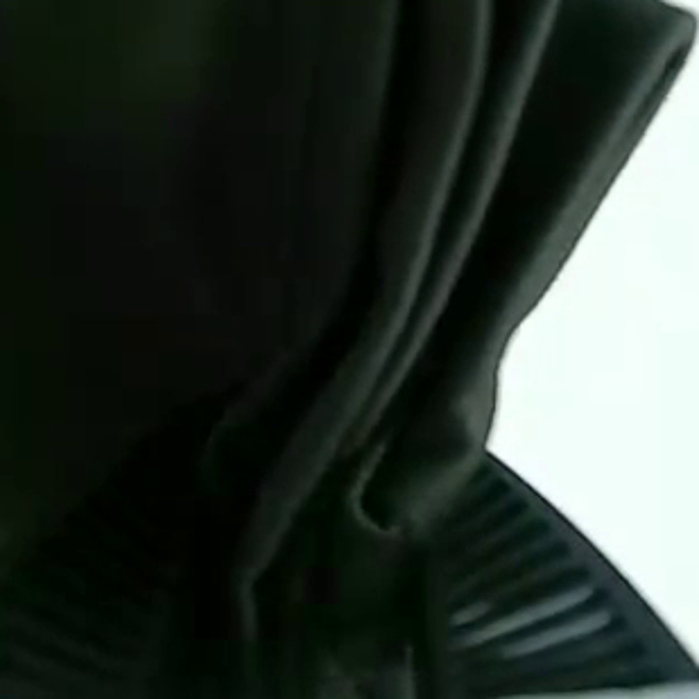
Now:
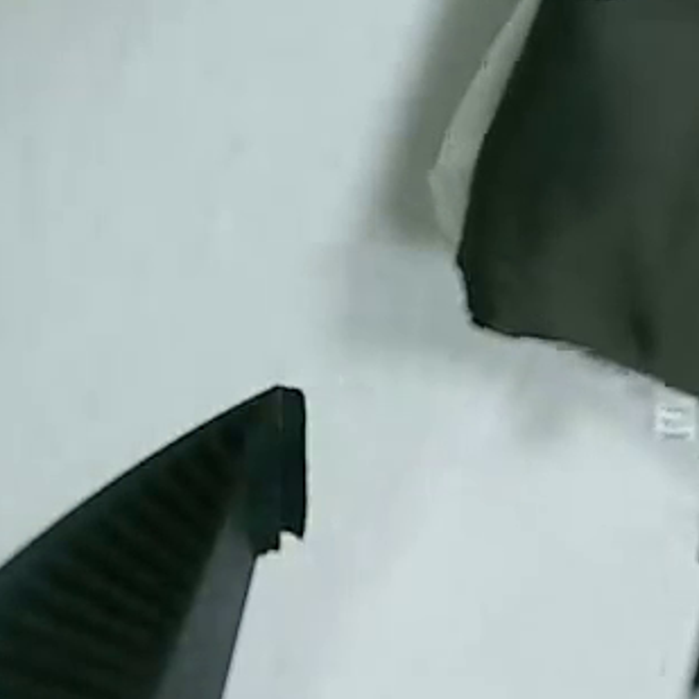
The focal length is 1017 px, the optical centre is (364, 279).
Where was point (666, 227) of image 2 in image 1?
out of view
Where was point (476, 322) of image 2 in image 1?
out of view
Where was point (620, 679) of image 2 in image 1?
out of view
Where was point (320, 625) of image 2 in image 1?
out of view
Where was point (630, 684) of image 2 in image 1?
out of view
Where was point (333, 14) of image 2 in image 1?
out of view
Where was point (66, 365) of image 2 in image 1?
out of view
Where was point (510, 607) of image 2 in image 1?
out of view
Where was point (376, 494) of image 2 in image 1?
out of view
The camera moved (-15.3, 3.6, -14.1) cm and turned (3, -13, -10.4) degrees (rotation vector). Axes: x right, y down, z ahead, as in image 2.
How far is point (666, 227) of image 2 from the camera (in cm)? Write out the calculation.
In image 1: out of view, so can't triangulate
Depth by eye ≈ 27.6 cm
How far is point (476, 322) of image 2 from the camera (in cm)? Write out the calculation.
In image 1: out of view, so can't triangulate
Depth by eye ≈ 27.2 cm
